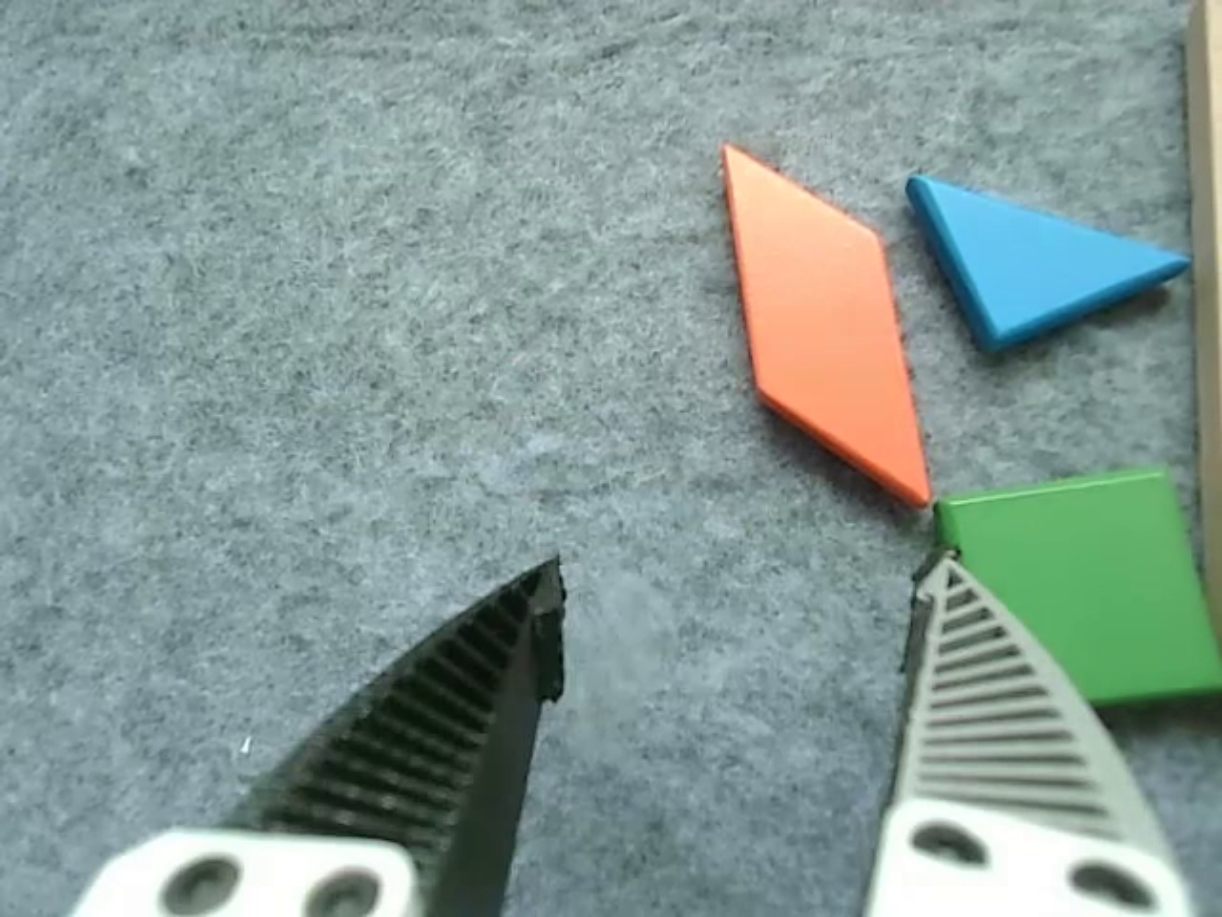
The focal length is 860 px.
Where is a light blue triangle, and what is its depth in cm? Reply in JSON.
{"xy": [1033, 256], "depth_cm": 14.5}
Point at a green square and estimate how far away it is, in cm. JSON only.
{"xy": [1098, 574], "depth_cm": 13.2}
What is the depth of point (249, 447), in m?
0.17
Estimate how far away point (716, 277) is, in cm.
16.4
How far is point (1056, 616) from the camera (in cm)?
13.2
